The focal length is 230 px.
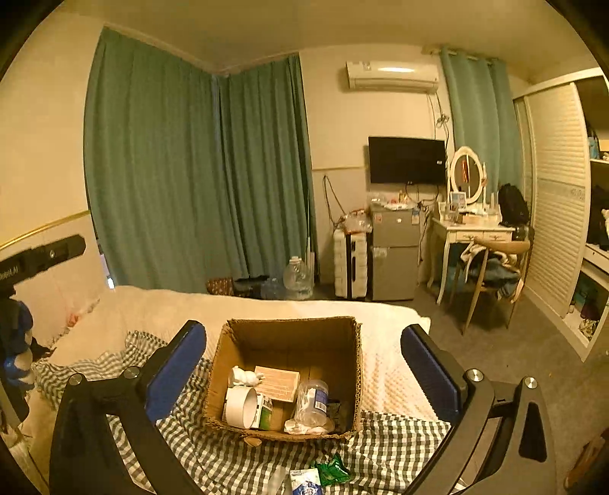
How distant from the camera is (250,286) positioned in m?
2.30

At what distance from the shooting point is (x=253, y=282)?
238.6cm

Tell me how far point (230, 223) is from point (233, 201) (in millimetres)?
229

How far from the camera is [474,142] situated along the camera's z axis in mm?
1531

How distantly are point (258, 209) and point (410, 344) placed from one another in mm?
2294

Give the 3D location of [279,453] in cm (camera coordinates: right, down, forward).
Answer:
(-5.0, 38.4, 33.0)

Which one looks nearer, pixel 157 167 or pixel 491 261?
pixel 491 261

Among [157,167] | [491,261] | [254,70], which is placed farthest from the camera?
[254,70]

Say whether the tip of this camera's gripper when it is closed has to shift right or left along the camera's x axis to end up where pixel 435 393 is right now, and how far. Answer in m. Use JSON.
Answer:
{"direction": "right", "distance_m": 0.050}

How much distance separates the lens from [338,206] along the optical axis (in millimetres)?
2107

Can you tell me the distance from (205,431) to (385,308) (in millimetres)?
598

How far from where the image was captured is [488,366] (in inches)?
39.31

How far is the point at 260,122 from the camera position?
2006mm

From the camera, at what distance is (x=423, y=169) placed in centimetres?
175.8

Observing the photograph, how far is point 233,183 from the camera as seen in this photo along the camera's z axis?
7.356ft

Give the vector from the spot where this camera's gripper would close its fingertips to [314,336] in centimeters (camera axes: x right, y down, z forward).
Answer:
(1.7, 13.2, 33.4)

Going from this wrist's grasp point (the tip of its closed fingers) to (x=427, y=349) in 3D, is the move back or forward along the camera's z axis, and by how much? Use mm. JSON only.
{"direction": "back", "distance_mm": 46}

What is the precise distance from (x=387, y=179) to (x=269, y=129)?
1203mm

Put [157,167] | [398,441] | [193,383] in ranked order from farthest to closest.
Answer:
1. [157,167]
2. [193,383]
3. [398,441]

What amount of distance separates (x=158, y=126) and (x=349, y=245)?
1710mm

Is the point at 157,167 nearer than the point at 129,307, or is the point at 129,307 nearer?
the point at 129,307

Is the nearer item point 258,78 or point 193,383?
point 193,383

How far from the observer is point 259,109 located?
6.411 ft

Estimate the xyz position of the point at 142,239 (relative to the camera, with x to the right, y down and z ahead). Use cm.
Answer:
(-102.8, -9.5, 121.5)

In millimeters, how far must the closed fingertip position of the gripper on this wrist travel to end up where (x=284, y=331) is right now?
353

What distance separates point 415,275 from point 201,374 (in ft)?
5.80

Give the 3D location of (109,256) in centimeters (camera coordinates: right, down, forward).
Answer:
(-108.9, 0.9, 96.2)
